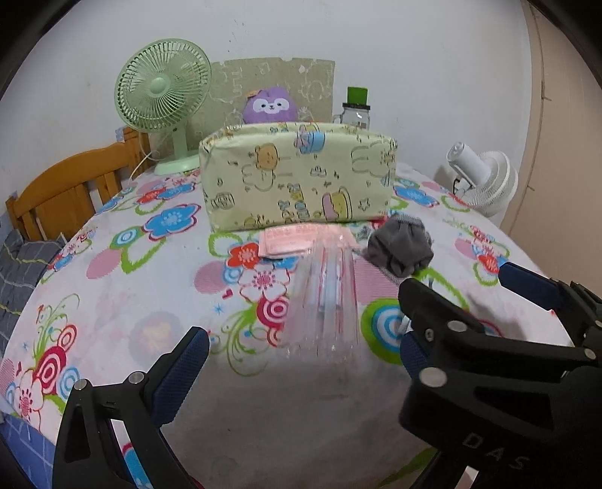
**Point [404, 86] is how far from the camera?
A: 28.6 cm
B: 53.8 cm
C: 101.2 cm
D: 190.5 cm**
B

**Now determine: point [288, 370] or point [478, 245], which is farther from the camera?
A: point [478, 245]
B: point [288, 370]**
A

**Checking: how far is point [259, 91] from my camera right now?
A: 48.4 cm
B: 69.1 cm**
A

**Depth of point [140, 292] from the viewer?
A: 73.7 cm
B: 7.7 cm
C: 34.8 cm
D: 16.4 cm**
D

